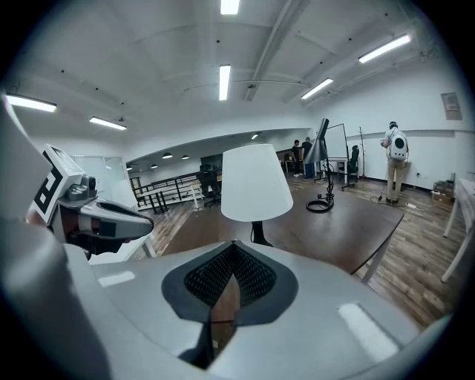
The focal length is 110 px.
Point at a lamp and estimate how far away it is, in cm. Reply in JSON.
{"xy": [256, 181], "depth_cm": 24.9}
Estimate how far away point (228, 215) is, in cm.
26.8
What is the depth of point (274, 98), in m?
3.319
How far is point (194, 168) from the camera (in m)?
4.561
